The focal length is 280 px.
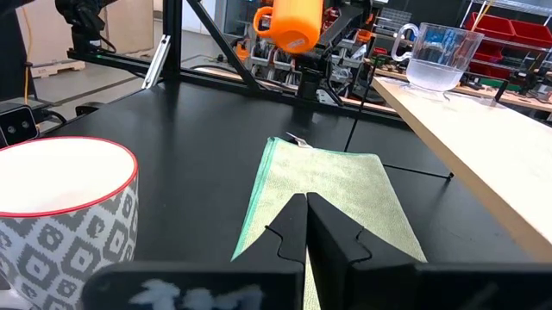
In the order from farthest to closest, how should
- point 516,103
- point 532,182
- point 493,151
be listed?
point 516,103 → point 493,151 → point 532,182

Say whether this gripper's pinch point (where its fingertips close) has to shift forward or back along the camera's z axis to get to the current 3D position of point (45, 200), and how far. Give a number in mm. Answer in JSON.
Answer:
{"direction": "forward", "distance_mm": 37}

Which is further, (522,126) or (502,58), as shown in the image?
(502,58)

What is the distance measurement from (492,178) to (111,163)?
0.244 meters

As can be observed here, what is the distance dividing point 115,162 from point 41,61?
10.699ft

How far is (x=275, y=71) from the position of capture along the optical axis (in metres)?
2.354

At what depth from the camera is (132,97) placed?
564 mm

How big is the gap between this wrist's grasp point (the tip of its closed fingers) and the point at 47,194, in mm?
143

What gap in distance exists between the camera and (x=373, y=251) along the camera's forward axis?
61mm

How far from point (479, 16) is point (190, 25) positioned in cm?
396.9

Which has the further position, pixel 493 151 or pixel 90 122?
pixel 90 122

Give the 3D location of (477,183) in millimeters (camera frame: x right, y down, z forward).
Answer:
(123, 17, 170)

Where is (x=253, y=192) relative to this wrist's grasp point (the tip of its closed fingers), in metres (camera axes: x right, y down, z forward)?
(-0.042, 0.027, 0.249)

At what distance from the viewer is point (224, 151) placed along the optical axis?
0.441 m

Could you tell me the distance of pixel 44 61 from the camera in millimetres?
2580

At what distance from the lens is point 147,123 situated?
477 millimetres

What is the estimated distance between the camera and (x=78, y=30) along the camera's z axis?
718 millimetres

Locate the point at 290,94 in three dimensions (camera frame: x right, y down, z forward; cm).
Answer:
(3.3, -16.2, 72.6)

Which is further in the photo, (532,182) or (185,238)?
(185,238)

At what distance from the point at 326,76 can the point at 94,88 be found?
294.4 cm

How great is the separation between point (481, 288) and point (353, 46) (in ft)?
8.048

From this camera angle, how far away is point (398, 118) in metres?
0.728

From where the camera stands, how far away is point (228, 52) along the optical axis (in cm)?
70.5

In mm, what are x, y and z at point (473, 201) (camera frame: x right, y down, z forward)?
(315, 73, 447)

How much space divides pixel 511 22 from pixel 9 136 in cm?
442.6

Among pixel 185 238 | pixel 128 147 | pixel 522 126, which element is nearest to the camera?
pixel 185 238

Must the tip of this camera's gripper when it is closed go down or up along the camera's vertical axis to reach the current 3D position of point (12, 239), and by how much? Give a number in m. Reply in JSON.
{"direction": "down", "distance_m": 0.023}
